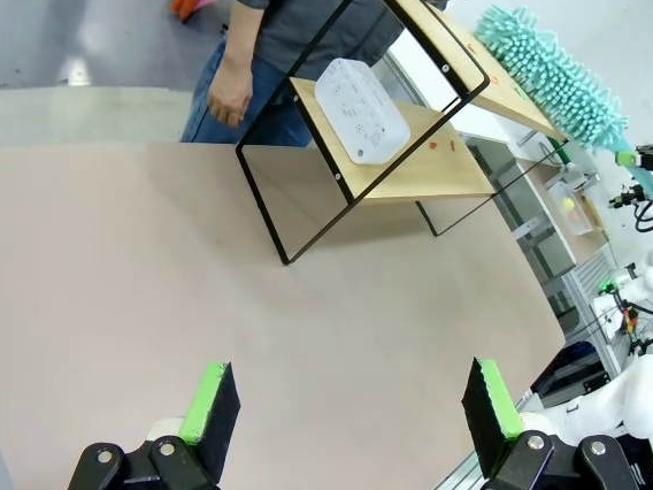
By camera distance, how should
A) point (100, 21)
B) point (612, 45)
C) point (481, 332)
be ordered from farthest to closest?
point (612, 45) → point (100, 21) → point (481, 332)

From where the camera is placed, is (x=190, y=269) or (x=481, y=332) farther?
(x=481, y=332)

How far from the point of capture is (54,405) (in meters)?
0.325

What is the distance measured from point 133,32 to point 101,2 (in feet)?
1.223

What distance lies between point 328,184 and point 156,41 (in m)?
1.906

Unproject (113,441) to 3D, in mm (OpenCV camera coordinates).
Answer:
(-213, 191, 342)

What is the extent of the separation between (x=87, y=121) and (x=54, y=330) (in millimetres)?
1501

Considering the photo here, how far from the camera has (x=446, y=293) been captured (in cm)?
79.2

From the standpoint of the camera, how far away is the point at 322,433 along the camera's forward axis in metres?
0.480

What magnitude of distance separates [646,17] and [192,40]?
13.476 feet

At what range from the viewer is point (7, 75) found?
135.1 centimetres

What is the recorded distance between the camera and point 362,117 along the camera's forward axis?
19.30 inches

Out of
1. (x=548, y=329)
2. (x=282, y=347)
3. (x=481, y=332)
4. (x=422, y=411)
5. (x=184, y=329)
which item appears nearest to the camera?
(x=184, y=329)

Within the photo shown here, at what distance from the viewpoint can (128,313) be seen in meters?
0.426

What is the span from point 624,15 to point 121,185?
181.50 inches

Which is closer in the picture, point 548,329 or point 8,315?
point 8,315

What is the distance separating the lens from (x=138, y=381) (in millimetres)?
392

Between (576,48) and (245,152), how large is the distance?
13.187ft

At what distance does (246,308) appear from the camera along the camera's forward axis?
520mm

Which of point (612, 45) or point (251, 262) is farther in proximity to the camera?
point (612, 45)

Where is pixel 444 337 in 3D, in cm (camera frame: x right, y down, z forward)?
(21.4, 16.7, 71.8)

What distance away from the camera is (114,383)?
37.5 cm

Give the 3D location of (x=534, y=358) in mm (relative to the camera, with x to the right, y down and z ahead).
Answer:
(492, 264, 873)
